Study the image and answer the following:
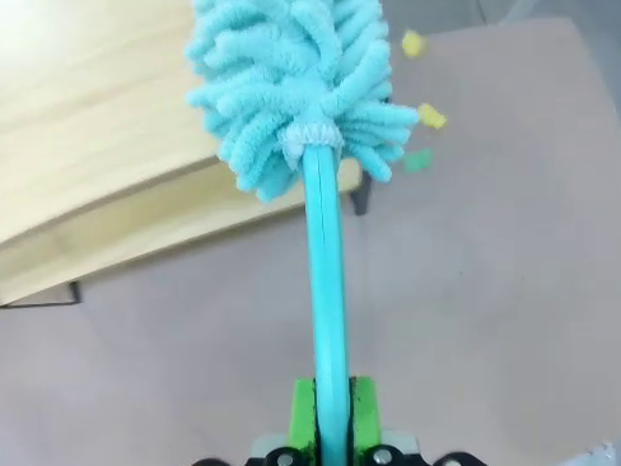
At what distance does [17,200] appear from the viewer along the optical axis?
8.84 inches

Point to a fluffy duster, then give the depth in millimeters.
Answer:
[286,69], 141 millimeters

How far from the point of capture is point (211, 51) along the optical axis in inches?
5.61

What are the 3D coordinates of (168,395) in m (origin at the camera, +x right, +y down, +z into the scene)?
(-0.185, 0.208, 0.550)

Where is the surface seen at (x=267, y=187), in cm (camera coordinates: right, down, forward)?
(-1.4, -1.5, 15.3)

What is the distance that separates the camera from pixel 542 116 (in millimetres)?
550

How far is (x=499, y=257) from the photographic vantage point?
53.8 centimetres

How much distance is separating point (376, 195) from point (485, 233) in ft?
0.475

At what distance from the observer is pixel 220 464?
0.099 meters

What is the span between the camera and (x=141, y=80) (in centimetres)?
22.5

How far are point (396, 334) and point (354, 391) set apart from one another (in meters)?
0.427

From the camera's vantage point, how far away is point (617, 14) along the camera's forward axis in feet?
4.650

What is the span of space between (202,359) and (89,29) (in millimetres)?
426

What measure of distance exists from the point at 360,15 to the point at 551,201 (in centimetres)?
49.0

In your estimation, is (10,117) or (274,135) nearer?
(274,135)

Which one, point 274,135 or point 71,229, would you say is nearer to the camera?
point 274,135

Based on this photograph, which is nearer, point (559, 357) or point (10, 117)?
point (10, 117)

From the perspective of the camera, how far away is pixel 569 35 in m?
0.559
